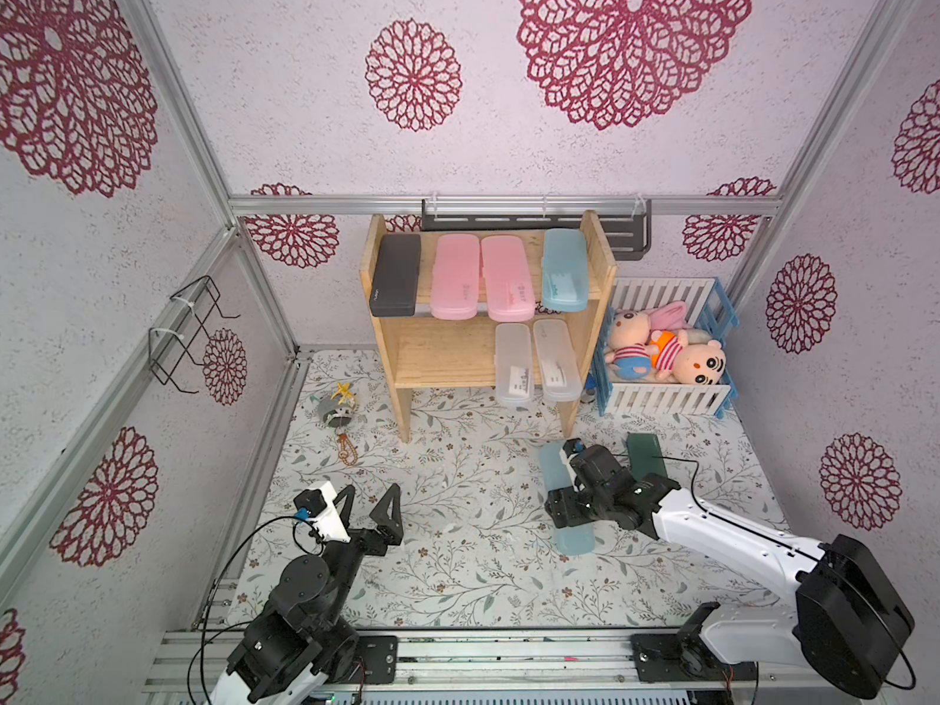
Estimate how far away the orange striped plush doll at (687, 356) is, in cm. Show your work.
Edges: (687, 329), (687, 383)
Real span: about 13.6 cm
Span in the image = 383 - 329 = 54 px
Focal length: about 440 px
Distance from the camera = focal length * real span / span in the image = 440 * 13.6 / 54 = 110.8 cm
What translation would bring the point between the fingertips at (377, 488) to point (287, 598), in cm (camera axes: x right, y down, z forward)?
-5.7, 8.3, -20.5
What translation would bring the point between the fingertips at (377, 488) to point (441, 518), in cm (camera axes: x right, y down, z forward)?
8.7, 11.0, 20.3
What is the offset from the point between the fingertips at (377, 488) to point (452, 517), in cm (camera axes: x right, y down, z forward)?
11.1, 10.9, 20.6
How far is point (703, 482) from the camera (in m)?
0.976
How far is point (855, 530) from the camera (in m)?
0.799
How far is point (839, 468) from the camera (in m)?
0.836
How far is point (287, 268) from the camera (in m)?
1.084
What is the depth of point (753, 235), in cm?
103.4
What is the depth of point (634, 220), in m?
0.957
